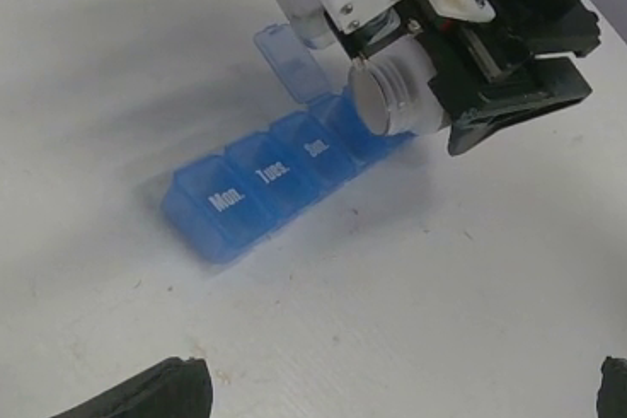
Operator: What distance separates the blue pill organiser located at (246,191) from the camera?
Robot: 27.0 cm.
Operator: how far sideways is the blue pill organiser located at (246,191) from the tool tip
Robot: 6.4 cm to the left.
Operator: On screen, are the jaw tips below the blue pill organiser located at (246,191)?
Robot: Yes.
